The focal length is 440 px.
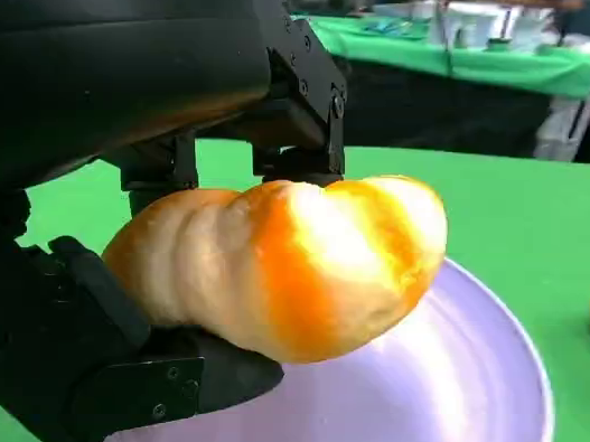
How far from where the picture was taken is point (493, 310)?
0.21 m

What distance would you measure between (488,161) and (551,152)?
1.830 feet

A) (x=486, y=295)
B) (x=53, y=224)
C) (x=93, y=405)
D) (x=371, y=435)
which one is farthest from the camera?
(x=53, y=224)

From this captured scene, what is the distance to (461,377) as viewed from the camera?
0.19 meters

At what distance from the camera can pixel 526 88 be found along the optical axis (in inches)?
32.54

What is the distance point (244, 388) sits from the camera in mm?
107

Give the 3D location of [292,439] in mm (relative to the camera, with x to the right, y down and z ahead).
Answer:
(-1, 80, 160)

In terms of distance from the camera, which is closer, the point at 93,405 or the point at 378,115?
the point at 93,405

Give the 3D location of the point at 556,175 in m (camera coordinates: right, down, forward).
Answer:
(0.267, -0.047, 0.456)

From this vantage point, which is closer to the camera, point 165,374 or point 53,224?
point 165,374

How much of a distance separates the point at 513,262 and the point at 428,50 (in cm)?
62.0

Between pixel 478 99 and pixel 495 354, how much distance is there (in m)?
0.76

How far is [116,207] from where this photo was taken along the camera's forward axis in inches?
12.27

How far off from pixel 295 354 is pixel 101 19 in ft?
0.26

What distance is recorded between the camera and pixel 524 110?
870mm

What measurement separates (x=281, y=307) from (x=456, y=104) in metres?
0.84

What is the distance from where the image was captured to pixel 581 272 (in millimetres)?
284

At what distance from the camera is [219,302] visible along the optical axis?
0.333ft

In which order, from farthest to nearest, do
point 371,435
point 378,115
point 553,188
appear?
point 378,115 > point 553,188 > point 371,435

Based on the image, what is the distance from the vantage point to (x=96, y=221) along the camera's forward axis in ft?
0.96

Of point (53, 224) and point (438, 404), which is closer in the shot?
point (438, 404)

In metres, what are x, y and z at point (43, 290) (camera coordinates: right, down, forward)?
(-0.045, 0.012, 0.077)

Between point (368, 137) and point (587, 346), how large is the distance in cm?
65.2
